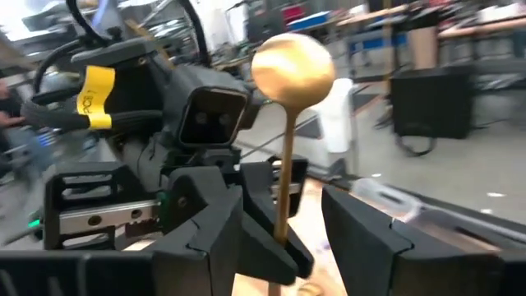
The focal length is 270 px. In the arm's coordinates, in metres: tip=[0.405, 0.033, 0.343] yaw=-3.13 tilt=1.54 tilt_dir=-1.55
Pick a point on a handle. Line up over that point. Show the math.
Handle: at (281, 215)
Going straight down, the gripper lands at: (309, 266)
Gap right in the image: about -0.007 m
Gap up in the image: about 0.015 m
Image right, in the arm's axes = (cos(yaw), sin(yaw)) = (cos(-3.13), sin(-3.13)) = (-1.000, -0.012)
Image up, in the arm's axes = (-sin(yaw), cos(yaw)) = (0.012, -1.000)
Move = gap right * image right + gap up * image up = -0.007 * (-1.000, -0.012) + 0.015 * (0.012, -1.000) = (0.007, -0.015) m
Target = tip + move = (0.405, 0.033) + (0.007, -0.015) = (0.412, 0.018) m
Distance to move = sqrt(0.007^2 + (-0.015)^2) = 0.017 m
Lined up already (within 0.02 m)? 0.017 < 0.02, so yes
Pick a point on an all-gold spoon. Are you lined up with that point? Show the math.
All-gold spoon: at (292, 66)
Going straight down, the gripper lands at: (309, 266)
Gap right in the image: about 0.017 m (as if seen from straight overhead; perspective puts the point's pixel left of the landing spot)
Gap up in the image: about 0.030 m
Image right, in the arm's axes = (cos(yaw), sin(yaw)) = (cos(-3.13), sin(-3.13)) = (-1.000, -0.012)
Image up, in the arm's axes = (-sin(yaw), cos(yaw)) = (0.012, -1.000)
Move = gap right * image right + gap up * image up = 0.017 * (-1.000, -0.012) + 0.030 * (0.012, -1.000) = (-0.017, -0.030) m
Target = tip + move = (0.405, 0.033) + (-0.017, -0.030) = (0.388, 0.003) m
Distance to move = sqrt((-0.017)^2 + (-0.030)^2) = 0.034 m
Lined up (within 0.02 m)? 0.034 >= 0.02, so no
